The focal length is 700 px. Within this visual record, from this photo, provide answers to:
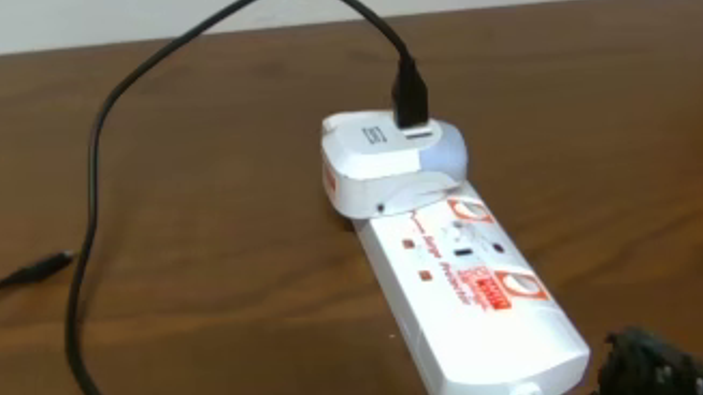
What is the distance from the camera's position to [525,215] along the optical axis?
400 mm

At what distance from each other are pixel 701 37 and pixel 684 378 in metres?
0.581

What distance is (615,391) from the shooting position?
0.100 m

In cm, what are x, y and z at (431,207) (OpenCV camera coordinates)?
(3.7, 0.4, 35.7)

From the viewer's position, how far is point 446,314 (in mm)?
300

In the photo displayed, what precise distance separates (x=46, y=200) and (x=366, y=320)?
0.662 feet

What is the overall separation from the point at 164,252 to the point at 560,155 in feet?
0.809

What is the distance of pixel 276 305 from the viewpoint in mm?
333

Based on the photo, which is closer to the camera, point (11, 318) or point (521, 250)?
point (11, 318)

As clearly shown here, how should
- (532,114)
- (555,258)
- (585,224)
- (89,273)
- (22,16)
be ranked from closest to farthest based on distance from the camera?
1. (89,273)
2. (555,258)
3. (585,224)
4. (532,114)
5. (22,16)

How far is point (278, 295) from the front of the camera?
1.110 ft

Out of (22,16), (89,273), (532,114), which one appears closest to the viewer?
(89,273)

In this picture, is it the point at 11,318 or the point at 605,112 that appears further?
the point at 605,112

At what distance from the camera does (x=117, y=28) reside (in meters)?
0.559

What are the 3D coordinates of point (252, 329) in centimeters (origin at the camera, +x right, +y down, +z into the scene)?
(-4.6, 6.0, 32.0)

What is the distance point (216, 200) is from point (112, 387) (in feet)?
0.444

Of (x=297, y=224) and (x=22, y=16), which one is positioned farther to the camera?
(x=22, y=16)

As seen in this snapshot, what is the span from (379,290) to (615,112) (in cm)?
24.2

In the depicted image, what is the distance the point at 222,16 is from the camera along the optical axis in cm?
55.9

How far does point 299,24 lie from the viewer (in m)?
0.599

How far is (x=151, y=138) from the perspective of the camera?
0.448 meters

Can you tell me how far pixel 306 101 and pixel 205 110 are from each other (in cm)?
7.1

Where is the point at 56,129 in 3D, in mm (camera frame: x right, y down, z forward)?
(-202, -46, 451)
